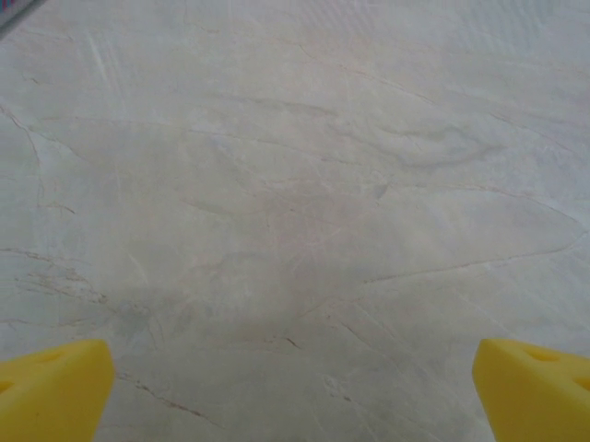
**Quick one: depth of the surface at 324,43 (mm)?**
259

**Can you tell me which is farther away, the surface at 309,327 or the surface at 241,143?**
surface at 241,143

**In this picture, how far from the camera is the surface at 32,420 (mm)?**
66

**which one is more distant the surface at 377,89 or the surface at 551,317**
surface at 377,89

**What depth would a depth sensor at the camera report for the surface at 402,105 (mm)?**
223

